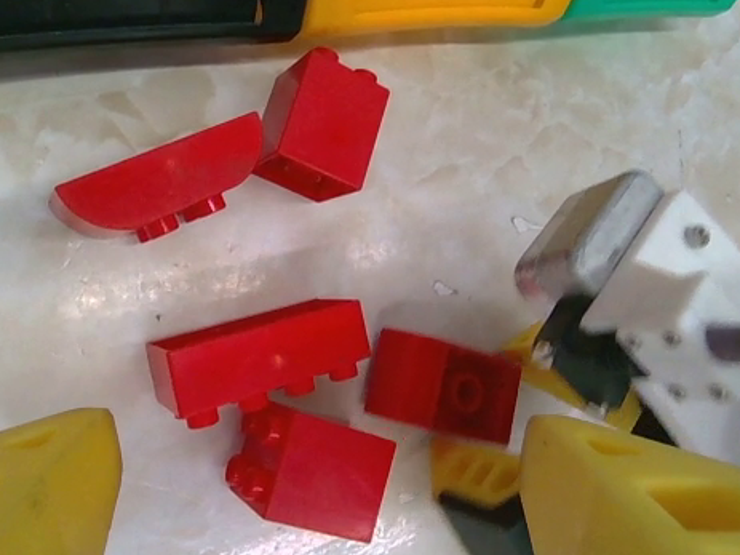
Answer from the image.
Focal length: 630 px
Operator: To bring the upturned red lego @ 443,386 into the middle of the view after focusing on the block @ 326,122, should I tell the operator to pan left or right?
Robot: Right
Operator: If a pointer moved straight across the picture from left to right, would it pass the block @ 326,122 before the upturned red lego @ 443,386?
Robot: Yes
